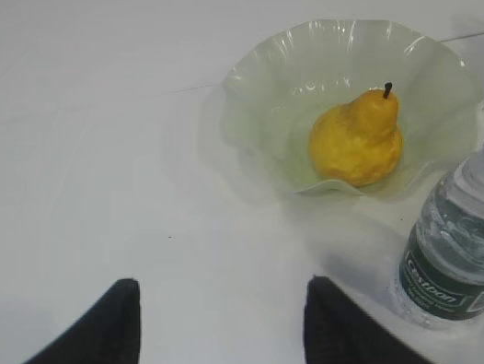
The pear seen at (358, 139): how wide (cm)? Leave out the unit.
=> 7.2
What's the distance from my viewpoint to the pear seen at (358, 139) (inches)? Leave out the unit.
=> 13.7
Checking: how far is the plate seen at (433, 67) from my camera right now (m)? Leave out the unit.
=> 0.415
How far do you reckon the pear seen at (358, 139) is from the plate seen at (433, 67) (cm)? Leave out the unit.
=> 13.3
